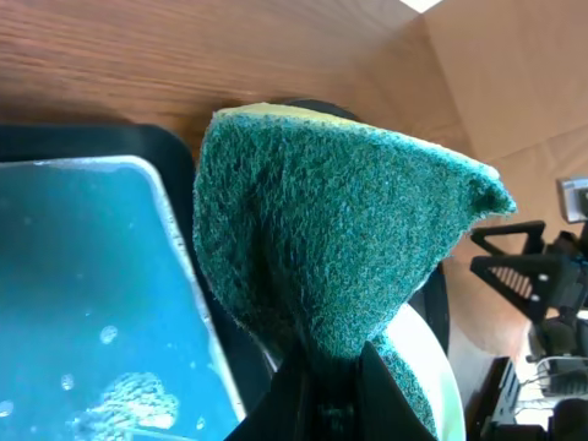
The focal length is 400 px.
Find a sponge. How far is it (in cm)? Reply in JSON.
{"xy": [342, 202], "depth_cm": 8.3}
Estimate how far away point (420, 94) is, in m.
0.798
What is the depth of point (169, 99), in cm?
31.1
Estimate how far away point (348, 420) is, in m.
0.083
